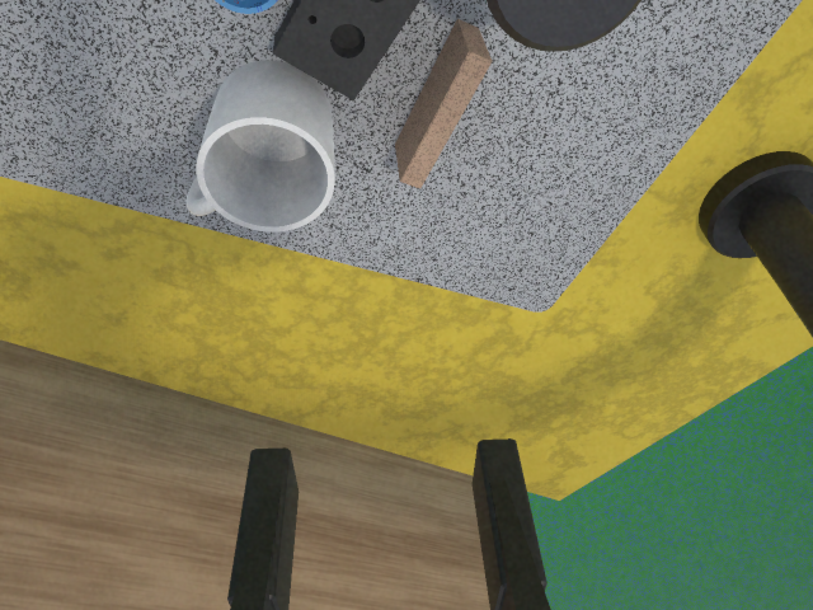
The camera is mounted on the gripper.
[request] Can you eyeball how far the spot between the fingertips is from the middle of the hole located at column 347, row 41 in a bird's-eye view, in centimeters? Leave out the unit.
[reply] 2.8
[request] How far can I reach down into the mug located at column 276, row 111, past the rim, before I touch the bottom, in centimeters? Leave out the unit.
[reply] 6.9
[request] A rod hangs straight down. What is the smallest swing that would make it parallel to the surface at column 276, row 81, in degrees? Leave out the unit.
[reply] 1
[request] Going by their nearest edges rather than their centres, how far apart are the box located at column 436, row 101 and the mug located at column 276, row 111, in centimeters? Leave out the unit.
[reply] 4.3
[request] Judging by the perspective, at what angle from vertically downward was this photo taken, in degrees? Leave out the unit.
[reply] 46
